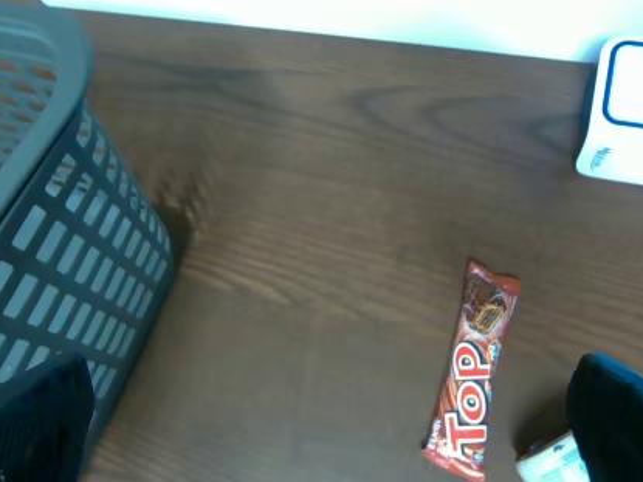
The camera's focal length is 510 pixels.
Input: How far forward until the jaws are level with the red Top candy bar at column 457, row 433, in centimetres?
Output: 22 centimetres.
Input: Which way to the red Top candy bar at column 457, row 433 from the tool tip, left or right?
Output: Right.
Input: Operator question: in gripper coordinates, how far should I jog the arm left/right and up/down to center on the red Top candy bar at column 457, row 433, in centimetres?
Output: 11 centimetres to the right; 28 centimetres down.
